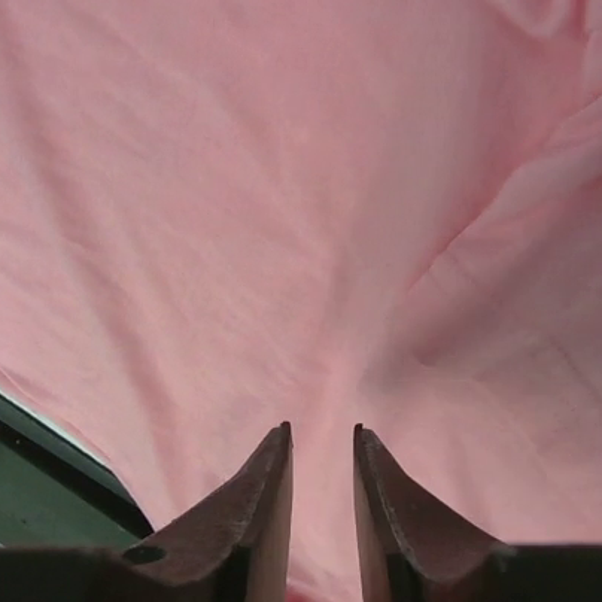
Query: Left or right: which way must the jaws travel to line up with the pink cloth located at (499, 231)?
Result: right
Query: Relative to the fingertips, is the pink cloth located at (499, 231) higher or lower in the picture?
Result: higher
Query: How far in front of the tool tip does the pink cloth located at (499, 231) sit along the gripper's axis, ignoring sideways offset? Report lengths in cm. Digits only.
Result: 2.7
